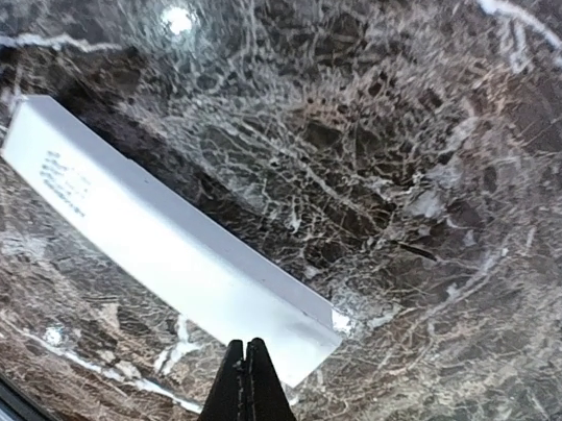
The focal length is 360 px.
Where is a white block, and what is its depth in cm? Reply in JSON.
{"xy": [165, 243], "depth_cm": 11.6}
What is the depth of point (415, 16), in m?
0.113
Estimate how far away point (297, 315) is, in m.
0.111
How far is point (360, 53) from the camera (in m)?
0.119
